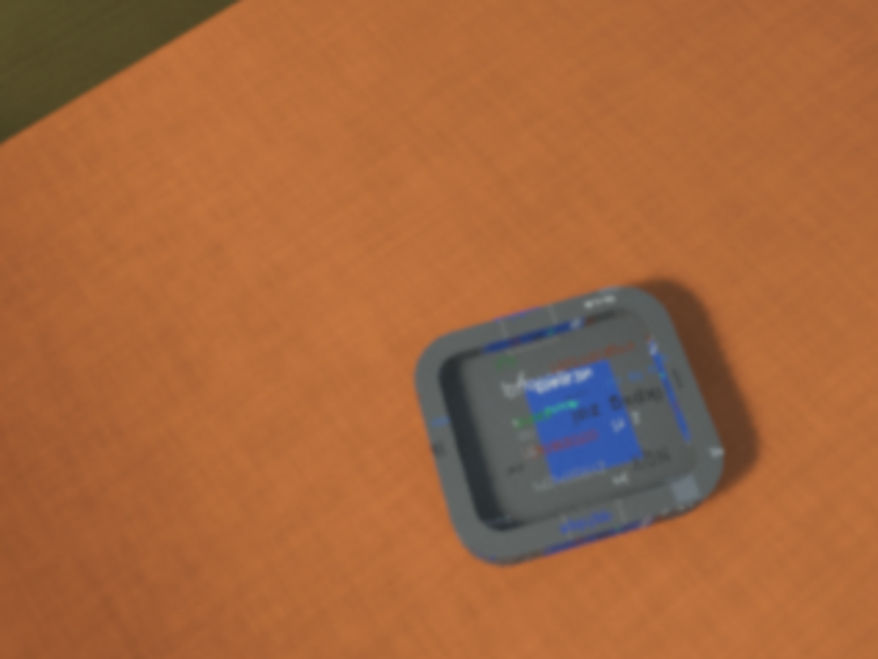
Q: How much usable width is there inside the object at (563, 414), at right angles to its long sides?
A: 5.8 cm
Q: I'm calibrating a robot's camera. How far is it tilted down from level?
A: 66 deg
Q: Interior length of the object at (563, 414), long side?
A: 6.8 cm
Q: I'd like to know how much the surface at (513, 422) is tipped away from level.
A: 0 deg
